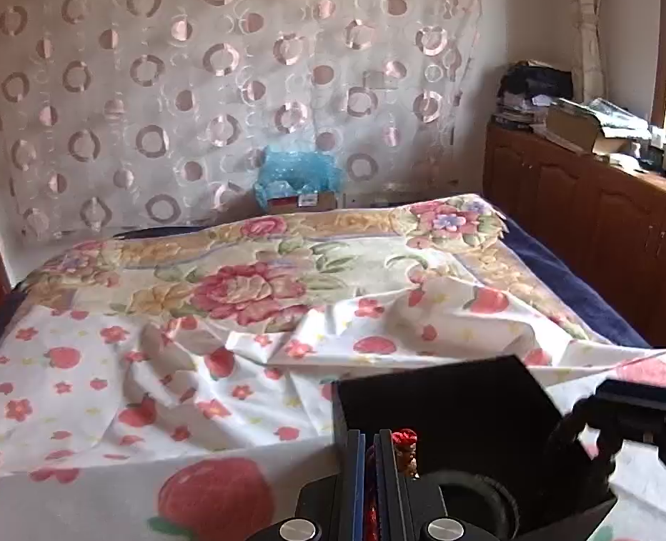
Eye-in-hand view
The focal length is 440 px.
> Find the distance between the point at [74, 156] and the camera. (in metres)
1.69
> Find the distance between the point at [639, 202] and the camera. (in metres)
1.24
> Find the distance between the point at [562, 529] and the camera. (in metres)
0.16
> Find the distance between the point at [624, 296] and the camera. (in metres)
1.34
